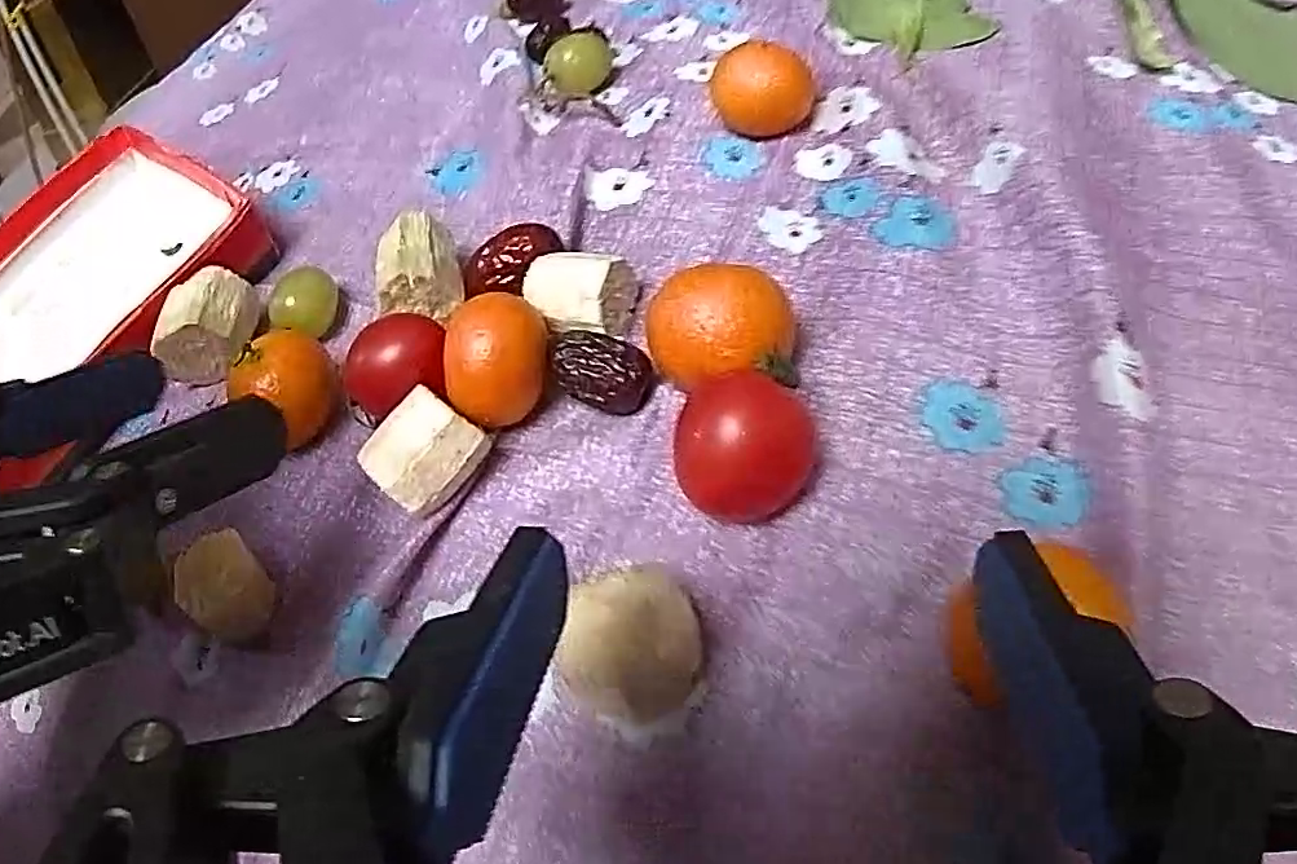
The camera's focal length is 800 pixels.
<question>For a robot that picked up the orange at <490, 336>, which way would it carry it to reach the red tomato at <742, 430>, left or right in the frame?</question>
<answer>right</answer>
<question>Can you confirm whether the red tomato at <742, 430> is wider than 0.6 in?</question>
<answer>yep</answer>
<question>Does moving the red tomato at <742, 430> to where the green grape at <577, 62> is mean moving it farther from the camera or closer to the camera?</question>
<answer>farther</answer>
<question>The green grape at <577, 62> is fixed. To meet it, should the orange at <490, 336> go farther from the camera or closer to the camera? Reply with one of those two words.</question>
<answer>farther</answer>
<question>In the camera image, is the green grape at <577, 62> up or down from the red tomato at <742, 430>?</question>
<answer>up</answer>
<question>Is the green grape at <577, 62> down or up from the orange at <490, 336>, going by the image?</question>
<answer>up</answer>
